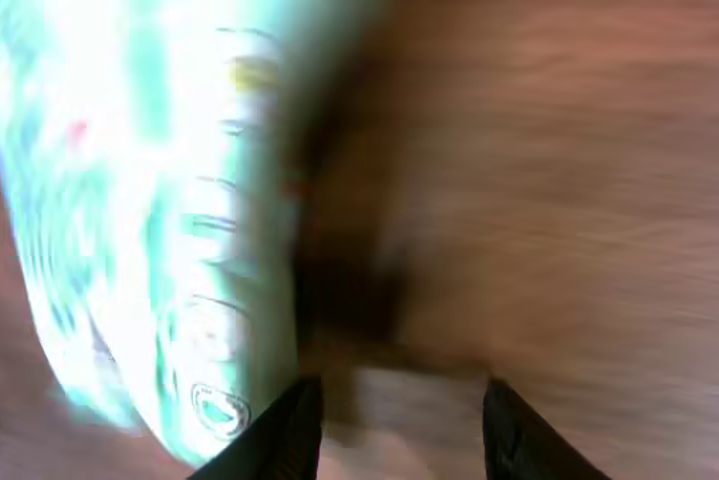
The in-plane displacement between the gripper axis and the teal packet amounts to 0.057 m left and 0.061 m up.
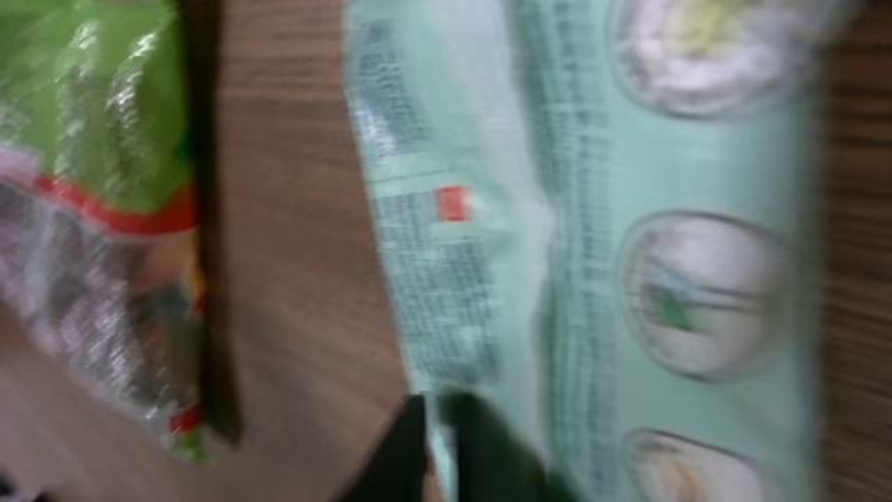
The in-plane displacement between the gripper axis and the teal packet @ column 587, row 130 amounts to 0.025 m right and 0.058 m up.
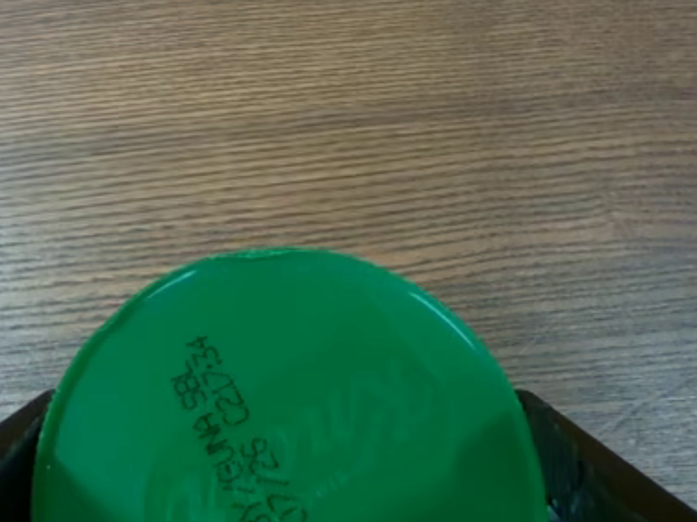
The in-plane displacement between the gripper axis and the green-lidded jar amounts to 0.000 m left and 0.019 m up.
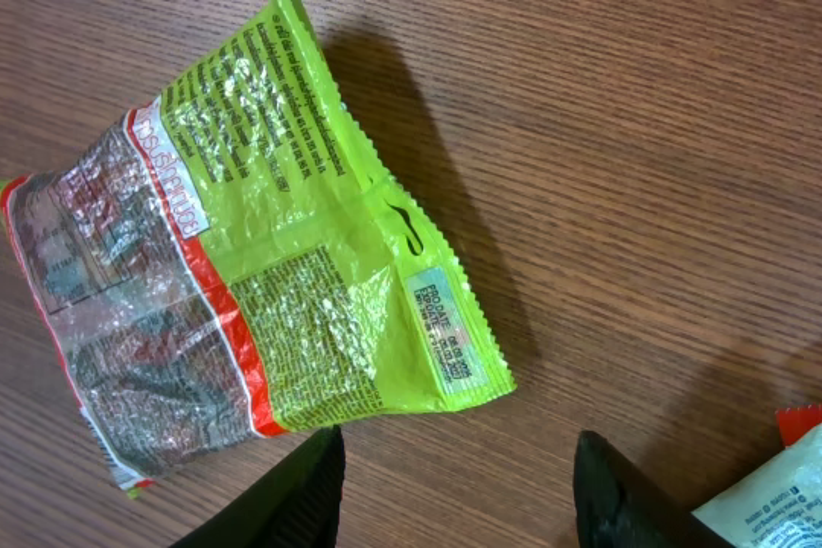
The in-plane displacement between the gripper axis and the white packet @ column 809, row 503 amounts to 0.089 m right and 0.033 m down.
